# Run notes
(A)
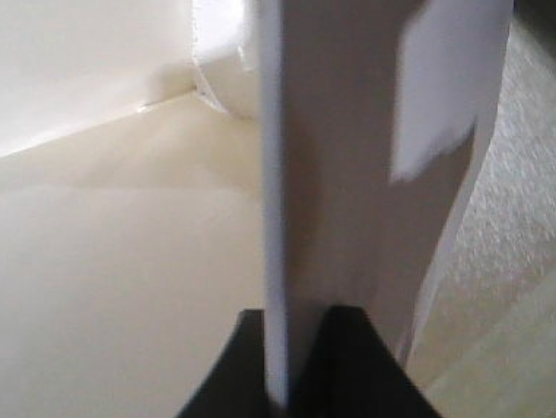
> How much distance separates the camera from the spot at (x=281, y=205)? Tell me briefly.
About 10.9 cm.
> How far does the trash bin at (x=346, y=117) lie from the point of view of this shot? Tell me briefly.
It's about 13.0 cm away.
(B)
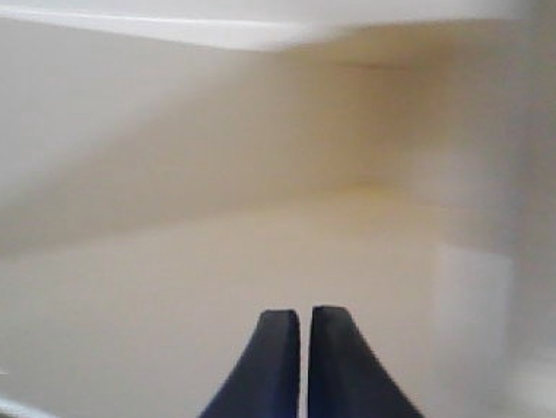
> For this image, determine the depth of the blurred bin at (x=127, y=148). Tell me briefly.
44.6 cm or so.
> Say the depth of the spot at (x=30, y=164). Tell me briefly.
40.1 cm, roughly.
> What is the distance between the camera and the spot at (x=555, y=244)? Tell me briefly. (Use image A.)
The spot at (x=555, y=244) sits about 74.7 cm away.
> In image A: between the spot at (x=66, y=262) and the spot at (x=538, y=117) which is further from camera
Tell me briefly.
The spot at (x=538, y=117).
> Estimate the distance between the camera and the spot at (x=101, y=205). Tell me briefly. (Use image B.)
It's roughly 44.5 cm from the lens.
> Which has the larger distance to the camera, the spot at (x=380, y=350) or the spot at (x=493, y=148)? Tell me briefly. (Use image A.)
I think the spot at (x=493, y=148).
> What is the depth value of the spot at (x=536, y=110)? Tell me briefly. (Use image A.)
It's roughly 71.4 cm from the lens.
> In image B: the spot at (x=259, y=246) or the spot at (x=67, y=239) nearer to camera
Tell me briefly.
Going with the spot at (x=67, y=239).
